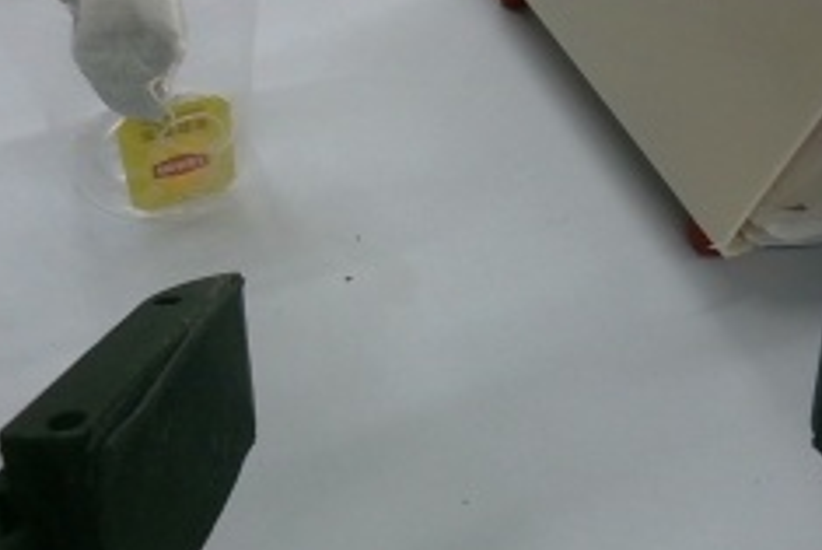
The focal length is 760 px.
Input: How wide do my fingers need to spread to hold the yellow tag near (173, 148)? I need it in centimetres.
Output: approximately 3 centimetres
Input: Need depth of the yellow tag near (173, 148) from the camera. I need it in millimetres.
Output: approximately 190 millimetres
